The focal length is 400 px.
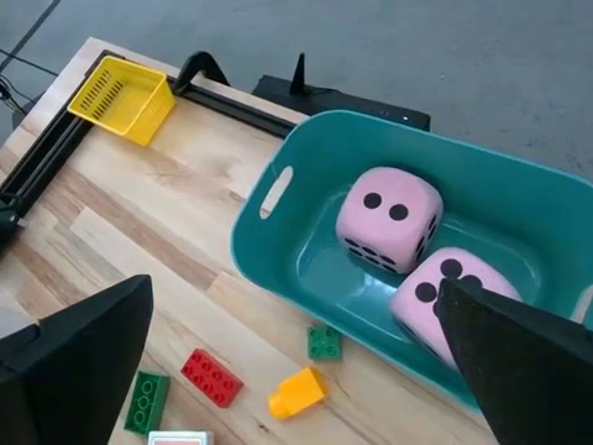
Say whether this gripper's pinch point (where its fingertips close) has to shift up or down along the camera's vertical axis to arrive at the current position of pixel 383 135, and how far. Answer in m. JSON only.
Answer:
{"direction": "up", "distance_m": 0.102}

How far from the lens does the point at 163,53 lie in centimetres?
203.3

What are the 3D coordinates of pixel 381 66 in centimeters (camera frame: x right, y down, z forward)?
(33.7, -63.0, 165.2)

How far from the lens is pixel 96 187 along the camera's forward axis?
609mm

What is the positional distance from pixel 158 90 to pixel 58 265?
30.2 cm

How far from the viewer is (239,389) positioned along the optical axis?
16.94 inches

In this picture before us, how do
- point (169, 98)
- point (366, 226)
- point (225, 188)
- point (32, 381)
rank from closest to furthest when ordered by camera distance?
1. point (32, 381)
2. point (366, 226)
3. point (225, 188)
4. point (169, 98)

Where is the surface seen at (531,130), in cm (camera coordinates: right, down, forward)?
(77.4, -30.4, 139.5)

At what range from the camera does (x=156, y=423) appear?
437 mm

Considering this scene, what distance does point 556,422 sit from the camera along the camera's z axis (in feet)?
0.244

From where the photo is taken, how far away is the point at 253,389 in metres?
0.431

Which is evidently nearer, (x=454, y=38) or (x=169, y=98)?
(x=169, y=98)

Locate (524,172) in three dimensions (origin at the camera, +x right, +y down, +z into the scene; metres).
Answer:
(0.181, -0.040, 0.337)

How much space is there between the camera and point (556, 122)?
4.538 feet

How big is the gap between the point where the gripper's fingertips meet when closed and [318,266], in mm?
357

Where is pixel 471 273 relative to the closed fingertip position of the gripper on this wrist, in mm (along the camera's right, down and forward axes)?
(142, 23, 233)

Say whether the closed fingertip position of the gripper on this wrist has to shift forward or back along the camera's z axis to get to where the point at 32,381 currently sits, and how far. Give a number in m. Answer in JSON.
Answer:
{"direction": "back", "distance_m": 0.053}

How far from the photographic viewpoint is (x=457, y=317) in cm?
10.2

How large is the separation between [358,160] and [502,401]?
368mm

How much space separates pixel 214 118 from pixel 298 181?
23.6 centimetres

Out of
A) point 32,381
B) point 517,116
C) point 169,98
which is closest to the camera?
point 32,381

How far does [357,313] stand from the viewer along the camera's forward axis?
43.3cm

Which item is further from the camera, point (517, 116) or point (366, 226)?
point (517, 116)

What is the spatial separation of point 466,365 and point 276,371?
363 millimetres

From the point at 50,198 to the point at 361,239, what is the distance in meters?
0.532

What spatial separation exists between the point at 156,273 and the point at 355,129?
1.032 feet

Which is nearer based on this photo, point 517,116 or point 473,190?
point 473,190
